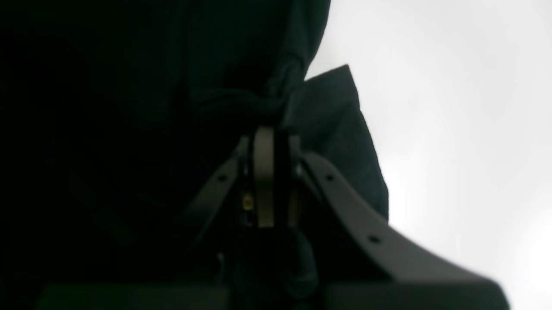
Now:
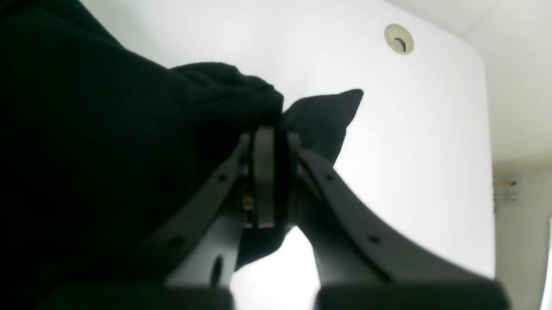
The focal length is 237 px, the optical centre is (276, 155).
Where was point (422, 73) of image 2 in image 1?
out of view
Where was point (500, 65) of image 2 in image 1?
out of view
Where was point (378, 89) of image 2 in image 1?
out of view
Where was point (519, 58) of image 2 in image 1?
out of view
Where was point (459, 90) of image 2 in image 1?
out of view
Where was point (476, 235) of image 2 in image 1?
out of view
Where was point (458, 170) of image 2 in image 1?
out of view
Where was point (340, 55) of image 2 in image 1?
out of view
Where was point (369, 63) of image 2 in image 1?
out of view
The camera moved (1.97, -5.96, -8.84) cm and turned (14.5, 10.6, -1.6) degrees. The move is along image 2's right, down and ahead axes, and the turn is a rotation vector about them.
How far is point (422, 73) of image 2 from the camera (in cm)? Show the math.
Match in image 1: out of view, so can't triangulate
Estimated depth ≈ 45.1 cm
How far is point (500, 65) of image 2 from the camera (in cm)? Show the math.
Match in image 1: out of view, so can't triangulate
Estimated depth ≈ 58.1 cm
